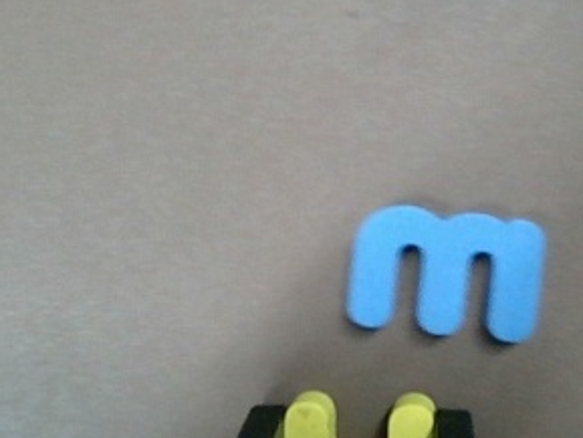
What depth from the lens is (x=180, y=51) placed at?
0.16 metres

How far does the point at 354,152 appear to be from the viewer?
156 mm

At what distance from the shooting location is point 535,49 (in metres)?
0.15

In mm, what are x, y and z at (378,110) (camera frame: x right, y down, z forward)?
(18, -22, 155)

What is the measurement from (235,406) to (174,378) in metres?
0.01

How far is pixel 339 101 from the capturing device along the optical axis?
15.6 cm

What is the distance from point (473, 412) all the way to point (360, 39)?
0.08 m

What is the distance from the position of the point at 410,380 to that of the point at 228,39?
0.254ft

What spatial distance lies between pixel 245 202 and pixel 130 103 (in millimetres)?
30

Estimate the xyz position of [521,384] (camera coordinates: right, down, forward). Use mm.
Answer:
(47, 34, 156)

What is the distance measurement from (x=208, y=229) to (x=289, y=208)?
0.054 ft

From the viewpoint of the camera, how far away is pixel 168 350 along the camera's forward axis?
0.535 feet

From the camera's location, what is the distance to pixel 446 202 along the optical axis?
0.508ft

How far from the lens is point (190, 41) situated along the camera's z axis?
15.8 centimetres

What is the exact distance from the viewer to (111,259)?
163mm

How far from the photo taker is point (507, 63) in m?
0.15

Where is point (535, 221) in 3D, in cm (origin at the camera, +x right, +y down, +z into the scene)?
(4.9, 0.0, 15.3)

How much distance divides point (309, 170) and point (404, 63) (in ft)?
0.09
